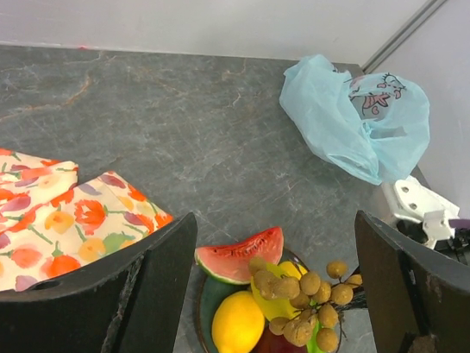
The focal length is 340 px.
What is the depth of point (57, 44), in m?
0.549
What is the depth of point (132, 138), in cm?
54.5
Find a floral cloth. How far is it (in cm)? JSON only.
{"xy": [58, 225], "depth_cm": 40.6}
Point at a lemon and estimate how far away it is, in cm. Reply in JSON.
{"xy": [240, 322], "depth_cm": 43.0}
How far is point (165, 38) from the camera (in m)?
0.634
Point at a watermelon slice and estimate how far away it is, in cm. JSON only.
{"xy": [224, 262], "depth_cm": 47.0}
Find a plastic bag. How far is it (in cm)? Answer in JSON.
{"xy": [364, 123], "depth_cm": 69.5}
